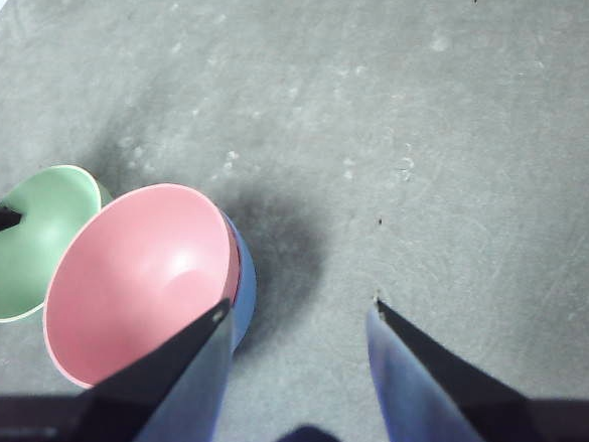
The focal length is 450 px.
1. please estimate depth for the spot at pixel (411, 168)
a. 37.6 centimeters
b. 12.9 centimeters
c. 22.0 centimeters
a
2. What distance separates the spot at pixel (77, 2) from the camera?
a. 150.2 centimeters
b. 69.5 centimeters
b
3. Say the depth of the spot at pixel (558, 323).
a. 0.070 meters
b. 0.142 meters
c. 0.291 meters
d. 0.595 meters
c
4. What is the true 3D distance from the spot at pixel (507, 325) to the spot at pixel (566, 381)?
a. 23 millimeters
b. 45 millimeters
b
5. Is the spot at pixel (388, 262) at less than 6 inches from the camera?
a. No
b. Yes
a
